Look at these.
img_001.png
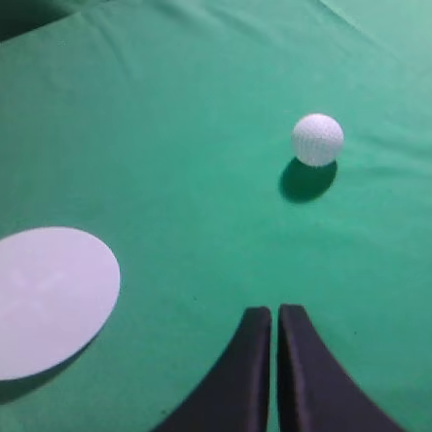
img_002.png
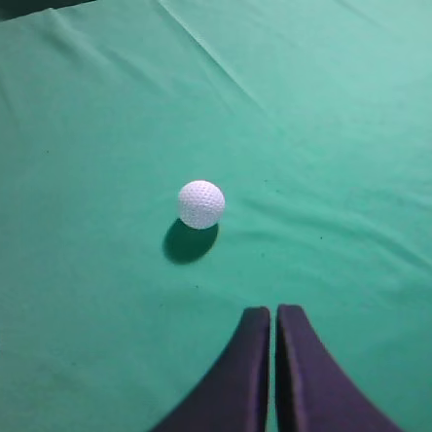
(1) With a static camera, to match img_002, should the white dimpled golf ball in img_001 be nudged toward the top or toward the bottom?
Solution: Toward the bottom
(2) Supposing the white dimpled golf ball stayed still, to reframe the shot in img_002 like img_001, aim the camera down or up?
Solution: Down
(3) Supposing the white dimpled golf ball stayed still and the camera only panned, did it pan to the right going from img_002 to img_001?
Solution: No
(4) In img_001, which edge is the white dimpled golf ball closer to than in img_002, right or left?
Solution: Right
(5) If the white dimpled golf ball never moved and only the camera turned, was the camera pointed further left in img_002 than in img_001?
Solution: No
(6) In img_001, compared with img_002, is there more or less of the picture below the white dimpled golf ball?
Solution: More
